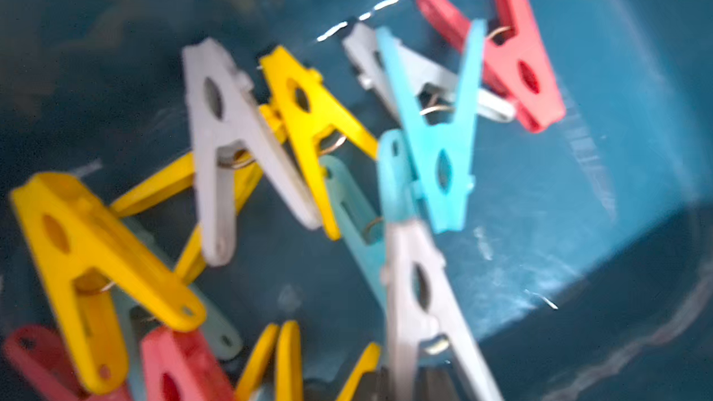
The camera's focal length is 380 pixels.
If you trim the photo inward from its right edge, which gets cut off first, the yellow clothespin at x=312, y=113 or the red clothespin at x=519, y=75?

the red clothespin

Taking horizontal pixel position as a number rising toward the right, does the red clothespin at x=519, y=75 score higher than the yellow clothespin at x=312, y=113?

yes

